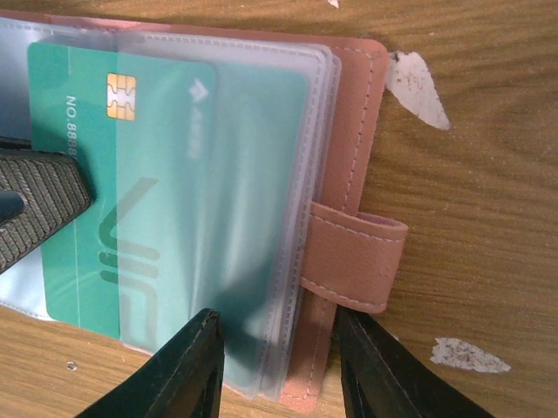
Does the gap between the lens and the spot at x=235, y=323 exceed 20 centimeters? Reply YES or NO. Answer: NO.
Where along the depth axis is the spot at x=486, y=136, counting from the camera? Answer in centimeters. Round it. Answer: 8 centimeters.
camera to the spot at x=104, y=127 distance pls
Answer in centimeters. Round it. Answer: 9 centimeters.
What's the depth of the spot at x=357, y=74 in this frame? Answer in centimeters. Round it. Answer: 8 centimeters.
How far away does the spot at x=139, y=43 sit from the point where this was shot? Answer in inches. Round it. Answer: 3 inches.
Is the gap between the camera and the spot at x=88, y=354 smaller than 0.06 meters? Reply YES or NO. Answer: NO.
